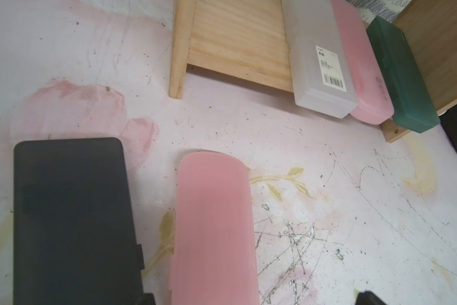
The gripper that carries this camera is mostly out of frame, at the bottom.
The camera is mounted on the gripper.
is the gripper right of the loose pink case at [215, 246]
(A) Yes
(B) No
A
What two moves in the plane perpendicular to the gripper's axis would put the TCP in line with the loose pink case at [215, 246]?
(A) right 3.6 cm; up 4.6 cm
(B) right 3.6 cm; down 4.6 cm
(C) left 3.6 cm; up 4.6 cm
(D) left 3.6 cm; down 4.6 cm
D
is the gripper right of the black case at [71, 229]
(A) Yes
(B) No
A
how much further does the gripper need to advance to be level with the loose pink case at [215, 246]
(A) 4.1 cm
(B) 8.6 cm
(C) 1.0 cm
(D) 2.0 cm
B
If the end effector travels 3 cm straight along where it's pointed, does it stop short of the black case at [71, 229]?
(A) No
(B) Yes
B
